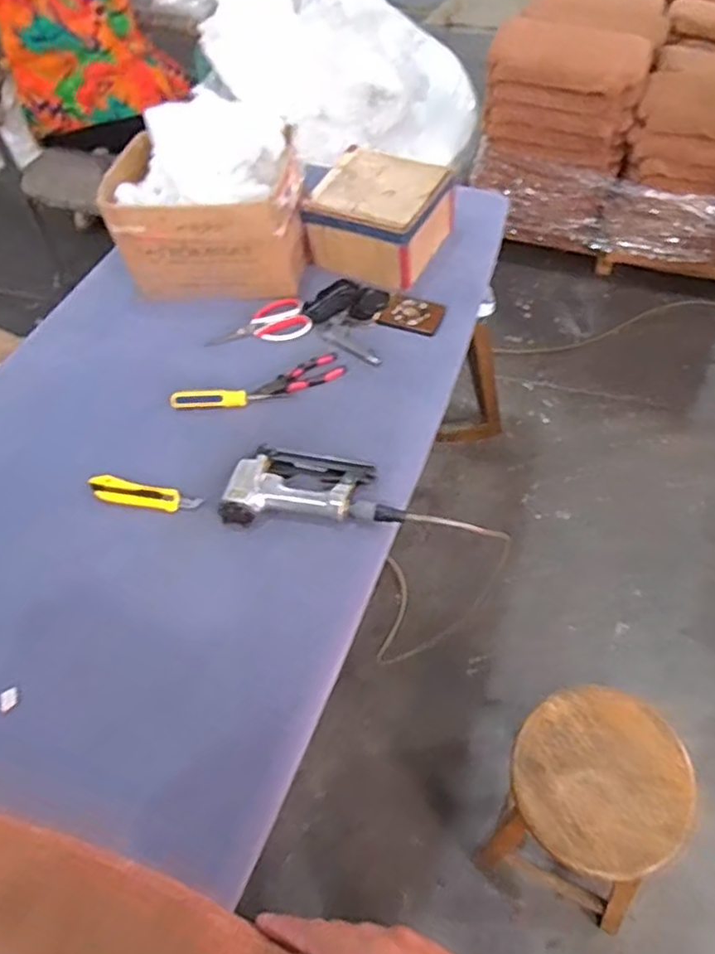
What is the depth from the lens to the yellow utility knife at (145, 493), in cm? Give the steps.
Edge pixels: (87, 481), (201, 505)
Physical size across the view ≈ 17.1 cm
Size in pixels = √((201 − 87)² + (505 − 481)²) = 116 px
Focal length ≈ 640 px
Distance = focal length × physical size ÷ size in pixels = 640 × 17.1 ÷ 116 = 94.3 cm
